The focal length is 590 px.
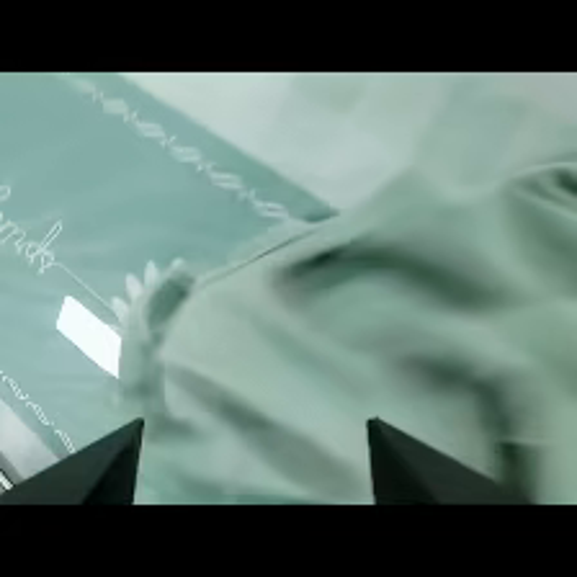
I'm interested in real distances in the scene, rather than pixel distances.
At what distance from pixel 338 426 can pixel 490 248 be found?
0.124 meters

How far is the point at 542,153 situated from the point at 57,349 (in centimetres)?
35.7

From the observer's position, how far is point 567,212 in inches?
9.97

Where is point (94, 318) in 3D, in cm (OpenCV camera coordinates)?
(-11.5, -0.2, 43.3)

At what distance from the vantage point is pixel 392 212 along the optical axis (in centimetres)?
29.2

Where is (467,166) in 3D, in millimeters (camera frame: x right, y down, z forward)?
(99, -71, 271)

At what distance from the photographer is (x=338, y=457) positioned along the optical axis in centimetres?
32.9

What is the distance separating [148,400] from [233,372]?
0.079 meters

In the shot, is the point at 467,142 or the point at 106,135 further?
the point at 106,135

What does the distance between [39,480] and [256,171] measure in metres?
0.237

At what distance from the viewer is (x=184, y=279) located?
1.240 ft

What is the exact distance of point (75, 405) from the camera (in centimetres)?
45.6

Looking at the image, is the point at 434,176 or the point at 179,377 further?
the point at 179,377

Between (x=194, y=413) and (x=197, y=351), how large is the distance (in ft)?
0.137

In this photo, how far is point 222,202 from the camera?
13.91 inches

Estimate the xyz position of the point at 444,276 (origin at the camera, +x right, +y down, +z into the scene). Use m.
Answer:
(0.093, -0.021, 0.283)

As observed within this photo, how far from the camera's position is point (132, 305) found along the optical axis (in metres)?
0.407

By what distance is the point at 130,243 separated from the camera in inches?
15.87

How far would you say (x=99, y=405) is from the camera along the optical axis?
0.441m

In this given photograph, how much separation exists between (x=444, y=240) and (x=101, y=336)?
10.08 inches
